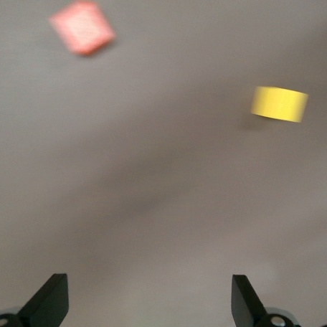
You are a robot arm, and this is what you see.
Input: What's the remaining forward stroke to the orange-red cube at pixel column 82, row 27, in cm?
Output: 22.3 cm.
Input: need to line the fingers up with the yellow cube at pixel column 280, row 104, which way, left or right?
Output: Right.
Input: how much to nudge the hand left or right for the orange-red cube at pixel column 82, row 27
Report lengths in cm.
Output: Left by 10.4 cm.
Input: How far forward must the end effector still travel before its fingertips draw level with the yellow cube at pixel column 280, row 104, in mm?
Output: 320 mm.
